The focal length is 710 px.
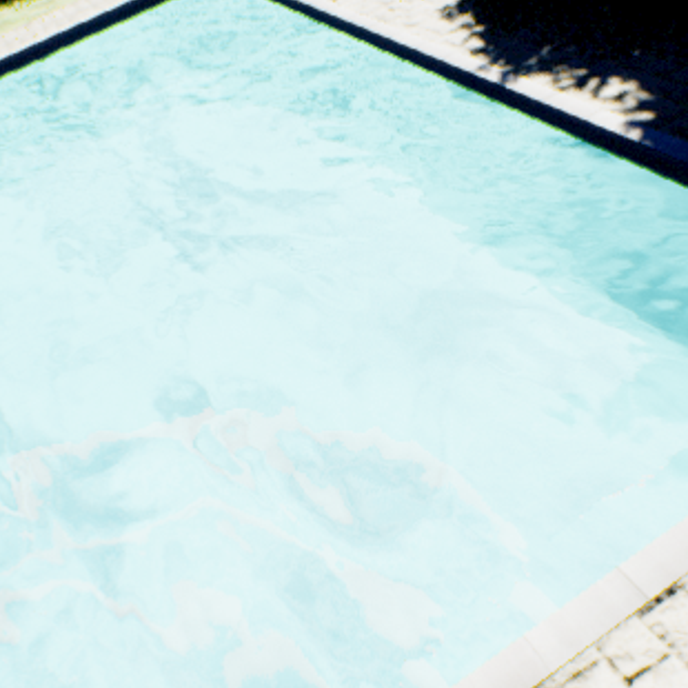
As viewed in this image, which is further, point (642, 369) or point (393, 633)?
point (642, 369)

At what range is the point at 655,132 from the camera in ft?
28.1

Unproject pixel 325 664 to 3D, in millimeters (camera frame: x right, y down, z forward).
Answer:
(-167, 2923, 6427)

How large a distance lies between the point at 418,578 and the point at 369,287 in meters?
5.59

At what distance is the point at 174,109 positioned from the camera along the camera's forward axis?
2142cm

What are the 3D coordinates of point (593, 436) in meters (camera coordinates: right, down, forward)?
(2.92, 1.08, 8.23)

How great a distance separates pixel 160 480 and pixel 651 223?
719 cm

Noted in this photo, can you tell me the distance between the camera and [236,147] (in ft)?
58.6

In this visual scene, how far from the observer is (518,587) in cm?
694

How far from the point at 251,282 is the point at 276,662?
25.1ft

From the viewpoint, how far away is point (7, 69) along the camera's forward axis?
19120 mm

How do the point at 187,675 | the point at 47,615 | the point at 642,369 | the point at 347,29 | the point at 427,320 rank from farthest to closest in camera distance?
the point at 347,29
the point at 427,320
the point at 642,369
the point at 47,615
the point at 187,675

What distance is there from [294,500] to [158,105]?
16473 millimetres

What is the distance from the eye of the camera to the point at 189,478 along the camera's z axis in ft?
30.0

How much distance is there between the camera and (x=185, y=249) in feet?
48.2

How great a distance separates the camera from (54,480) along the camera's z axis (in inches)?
416

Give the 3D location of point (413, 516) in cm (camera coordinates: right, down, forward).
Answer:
(78, 191, 784)

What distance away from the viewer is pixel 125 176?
61.2 feet

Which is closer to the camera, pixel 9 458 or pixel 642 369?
pixel 642 369

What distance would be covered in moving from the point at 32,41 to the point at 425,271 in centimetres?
1437

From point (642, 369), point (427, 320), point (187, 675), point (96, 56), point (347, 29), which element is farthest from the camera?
point (96, 56)

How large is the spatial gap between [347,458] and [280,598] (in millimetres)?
2447

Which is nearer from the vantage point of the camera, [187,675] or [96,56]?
[187,675]
